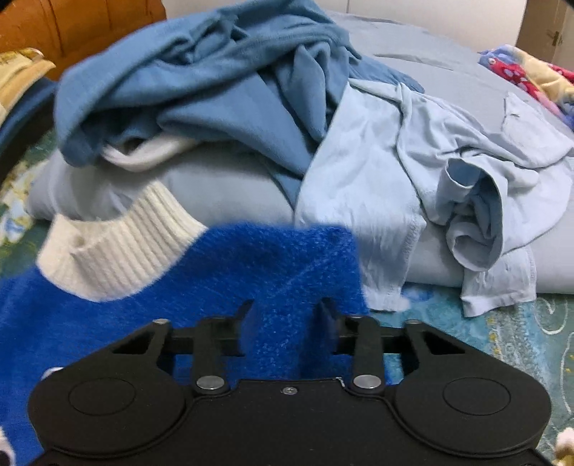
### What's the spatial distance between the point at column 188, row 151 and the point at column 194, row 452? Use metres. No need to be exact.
Around 0.21 metres.

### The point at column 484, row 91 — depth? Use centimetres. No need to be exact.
Around 35 centimetres.

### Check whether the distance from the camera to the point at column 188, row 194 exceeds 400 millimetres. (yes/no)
No.

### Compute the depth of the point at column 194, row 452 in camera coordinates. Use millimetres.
Around 36 millimetres.

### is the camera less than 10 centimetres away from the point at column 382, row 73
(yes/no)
No.

